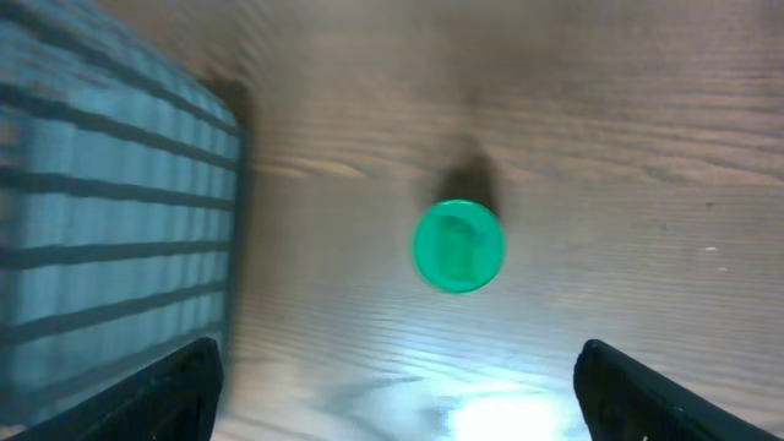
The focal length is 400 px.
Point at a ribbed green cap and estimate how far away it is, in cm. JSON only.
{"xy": [458, 237], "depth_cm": 27.6}
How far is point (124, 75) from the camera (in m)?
0.227
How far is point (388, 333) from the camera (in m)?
0.366
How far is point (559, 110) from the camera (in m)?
0.342
